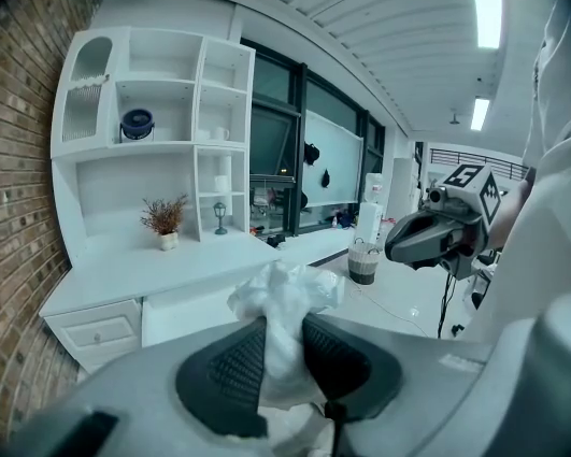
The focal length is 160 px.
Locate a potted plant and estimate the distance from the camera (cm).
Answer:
(165,220), 66.0 cm

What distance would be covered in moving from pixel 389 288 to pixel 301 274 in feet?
6.871

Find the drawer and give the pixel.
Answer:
(97,338)

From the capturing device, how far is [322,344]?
88 mm

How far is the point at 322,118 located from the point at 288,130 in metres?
0.643

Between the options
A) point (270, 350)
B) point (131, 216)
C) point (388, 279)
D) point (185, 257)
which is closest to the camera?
point (270, 350)

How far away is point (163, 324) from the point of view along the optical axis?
0.421 meters

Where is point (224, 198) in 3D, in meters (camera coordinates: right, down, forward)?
(-0.428, -0.216, 1.095)

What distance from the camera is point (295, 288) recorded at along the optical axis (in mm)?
114

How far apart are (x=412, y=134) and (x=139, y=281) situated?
5794mm

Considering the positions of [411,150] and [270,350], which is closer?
[270,350]

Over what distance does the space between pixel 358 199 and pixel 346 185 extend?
507mm

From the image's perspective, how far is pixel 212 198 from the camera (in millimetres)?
1048

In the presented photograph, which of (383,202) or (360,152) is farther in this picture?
(383,202)

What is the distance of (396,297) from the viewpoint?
1522 millimetres

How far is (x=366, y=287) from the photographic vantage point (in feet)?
5.660

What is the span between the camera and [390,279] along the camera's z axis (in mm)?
1887

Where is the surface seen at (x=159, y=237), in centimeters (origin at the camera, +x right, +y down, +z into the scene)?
(-61.7, 3.4, 67.5)

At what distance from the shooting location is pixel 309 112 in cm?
186.5
